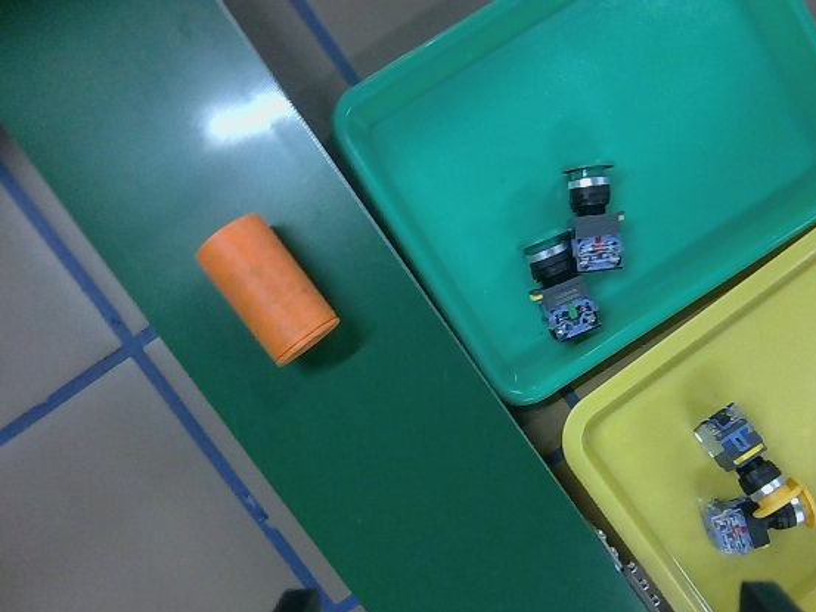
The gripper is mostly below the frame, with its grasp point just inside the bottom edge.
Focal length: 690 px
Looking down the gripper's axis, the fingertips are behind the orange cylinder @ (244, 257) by 9.6 inches.
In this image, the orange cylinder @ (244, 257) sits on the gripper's left.
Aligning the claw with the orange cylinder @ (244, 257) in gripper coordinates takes 5.7 inches left and 3.4 inches up.
